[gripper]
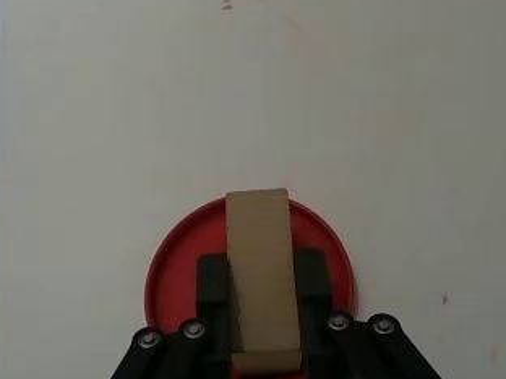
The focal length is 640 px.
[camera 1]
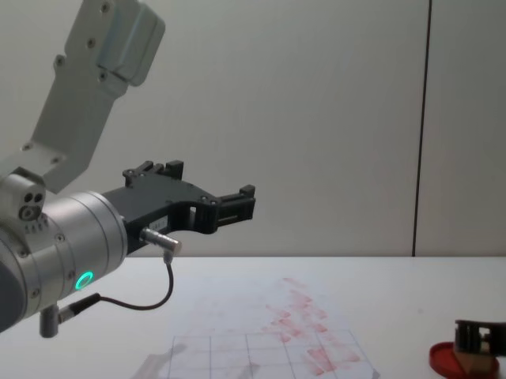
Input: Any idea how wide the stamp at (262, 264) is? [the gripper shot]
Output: It measures about 16 mm.
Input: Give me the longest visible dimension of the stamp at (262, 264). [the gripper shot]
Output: I'd say 48 mm.
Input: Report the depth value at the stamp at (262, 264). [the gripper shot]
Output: About 171 mm.
